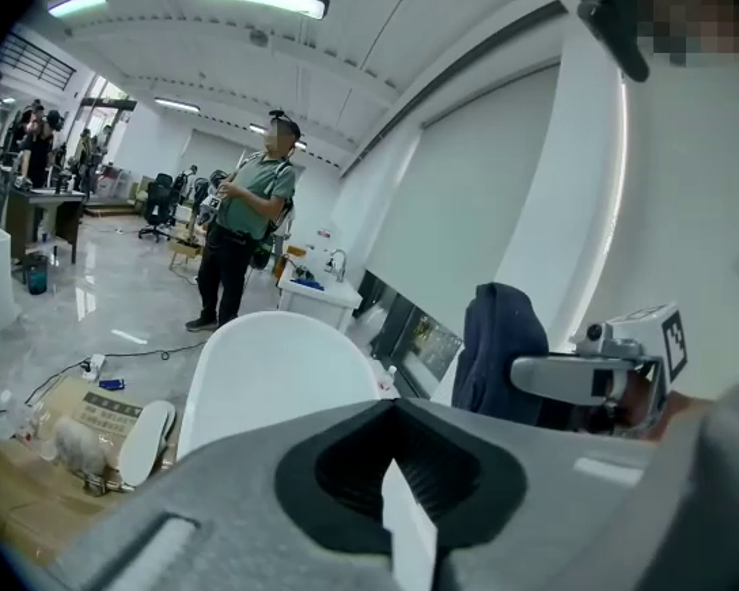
The distance between the lens and the spot at pixel (257, 379) is 85.9cm.
The spot at pixel (287, 283) and the spot at pixel (395, 186) differ in depth, and the closer of them is the spot at pixel (287, 283).
The camera is separated from the spot at pixel (525, 154) by 65.0cm.
Behind the spot at pixel (455, 184), at a greater camera distance, sits the spot at pixel (249, 295), by 147.3cm.
The real-world distance between the spot at pixel (257, 379) and the spot at pixel (455, 184) is approximately 145.7cm.
In camera coordinates, the spot at pixel (372, 329) has a depth of 160.1cm.
